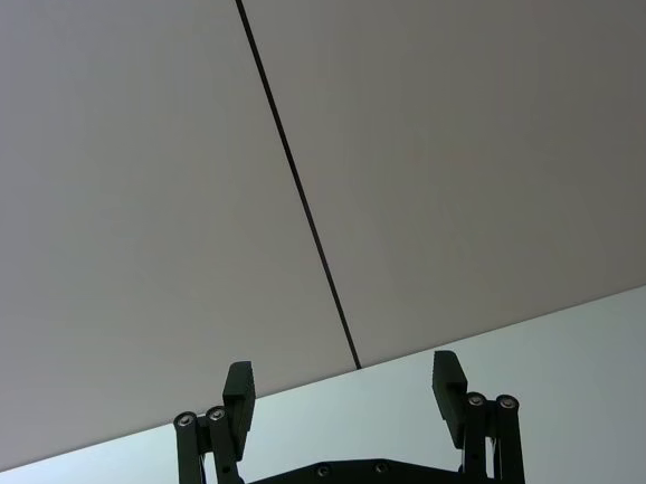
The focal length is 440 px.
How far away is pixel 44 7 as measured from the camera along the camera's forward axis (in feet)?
0.947

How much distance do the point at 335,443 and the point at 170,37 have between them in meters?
0.338

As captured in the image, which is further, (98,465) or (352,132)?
(98,465)

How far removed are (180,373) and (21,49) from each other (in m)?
0.291

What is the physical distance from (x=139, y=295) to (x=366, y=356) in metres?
0.213

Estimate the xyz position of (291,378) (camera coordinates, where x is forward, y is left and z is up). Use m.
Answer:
(0.429, 0.031, -0.133)

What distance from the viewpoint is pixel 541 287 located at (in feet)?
1.316

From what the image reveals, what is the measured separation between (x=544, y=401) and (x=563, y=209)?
160 mm

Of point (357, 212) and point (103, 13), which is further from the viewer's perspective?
point (357, 212)

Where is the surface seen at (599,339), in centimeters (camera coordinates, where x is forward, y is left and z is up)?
(38.5, -24.7, -8.7)

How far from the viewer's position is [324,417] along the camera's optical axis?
1.301ft

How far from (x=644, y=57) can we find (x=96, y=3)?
389mm

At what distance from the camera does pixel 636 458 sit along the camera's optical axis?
11.76 inches

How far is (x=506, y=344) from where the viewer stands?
40.5cm

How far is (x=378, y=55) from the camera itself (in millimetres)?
309

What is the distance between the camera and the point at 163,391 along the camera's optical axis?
429 mm

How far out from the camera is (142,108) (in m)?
0.317

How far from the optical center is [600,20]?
30.5 centimetres

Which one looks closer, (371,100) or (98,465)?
(371,100)

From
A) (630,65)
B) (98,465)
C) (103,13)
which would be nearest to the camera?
(103,13)

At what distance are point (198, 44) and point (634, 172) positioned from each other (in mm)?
357

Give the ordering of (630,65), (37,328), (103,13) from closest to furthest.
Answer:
(103,13) → (630,65) → (37,328)

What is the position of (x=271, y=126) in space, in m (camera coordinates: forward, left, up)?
(0.326, 0.038, 0.085)
